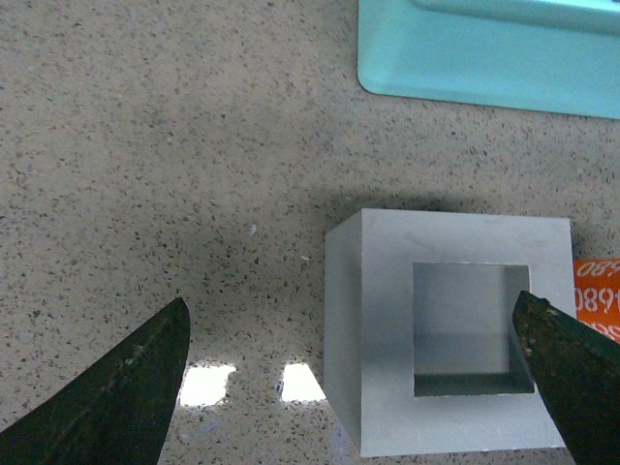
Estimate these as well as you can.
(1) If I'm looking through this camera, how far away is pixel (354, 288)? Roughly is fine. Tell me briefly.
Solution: I'd estimate 15 cm.
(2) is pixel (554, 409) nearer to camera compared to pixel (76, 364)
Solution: Yes
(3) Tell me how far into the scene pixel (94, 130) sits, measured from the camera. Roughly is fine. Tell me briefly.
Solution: It's 21 cm away.
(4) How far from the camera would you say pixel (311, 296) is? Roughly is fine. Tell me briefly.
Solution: Looks like 22 cm.
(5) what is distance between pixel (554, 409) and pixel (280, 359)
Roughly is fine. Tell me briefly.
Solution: approx 15 cm
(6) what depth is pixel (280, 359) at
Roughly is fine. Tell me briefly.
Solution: The depth is 21 cm.
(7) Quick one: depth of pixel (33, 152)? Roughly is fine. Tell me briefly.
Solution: The depth is 21 cm.
